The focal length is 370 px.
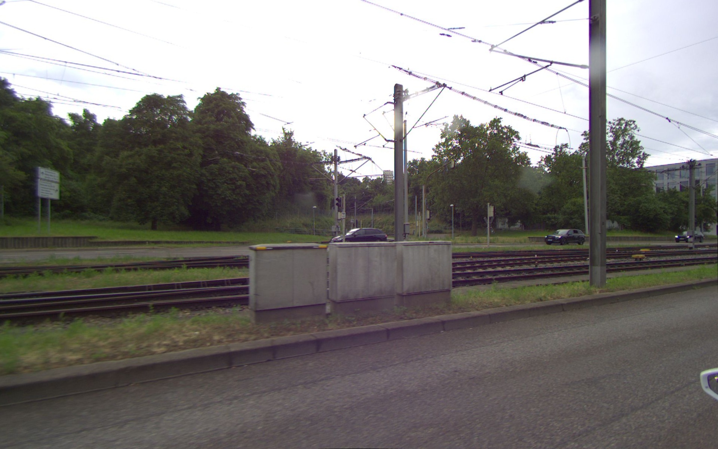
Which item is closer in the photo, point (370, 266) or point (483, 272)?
point (370, 266)

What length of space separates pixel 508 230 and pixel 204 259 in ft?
151

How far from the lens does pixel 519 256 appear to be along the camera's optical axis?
62.9ft

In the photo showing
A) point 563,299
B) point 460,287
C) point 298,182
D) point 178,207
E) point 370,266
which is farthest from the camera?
point 298,182

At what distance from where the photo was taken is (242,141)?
38.7 m

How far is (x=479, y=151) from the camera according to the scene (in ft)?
154

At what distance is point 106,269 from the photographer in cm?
1127

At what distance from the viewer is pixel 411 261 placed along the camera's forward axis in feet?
20.8

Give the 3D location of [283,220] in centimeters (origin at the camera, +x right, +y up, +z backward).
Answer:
(-1120, 98, -5272)

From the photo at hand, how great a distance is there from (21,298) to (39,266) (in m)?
7.06

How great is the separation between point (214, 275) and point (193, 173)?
24362 millimetres

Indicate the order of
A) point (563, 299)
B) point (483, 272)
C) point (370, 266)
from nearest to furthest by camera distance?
point (370, 266)
point (563, 299)
point (483, 272)

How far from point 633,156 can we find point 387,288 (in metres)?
73.7

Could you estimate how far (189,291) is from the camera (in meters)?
7.90

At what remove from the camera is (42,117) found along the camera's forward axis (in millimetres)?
36348

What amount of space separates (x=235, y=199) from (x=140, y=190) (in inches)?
325

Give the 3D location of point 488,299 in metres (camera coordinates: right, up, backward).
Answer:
(2.32, -1.27, -6.73)

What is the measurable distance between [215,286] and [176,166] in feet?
87.0

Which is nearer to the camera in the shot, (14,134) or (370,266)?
(370,266)

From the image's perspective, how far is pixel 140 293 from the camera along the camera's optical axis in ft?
24.1

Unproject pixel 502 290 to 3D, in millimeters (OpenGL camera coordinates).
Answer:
(2854, -1229, -7444)

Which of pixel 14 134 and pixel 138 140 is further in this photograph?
pixel 14 134

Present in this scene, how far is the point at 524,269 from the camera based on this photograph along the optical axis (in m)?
14.1
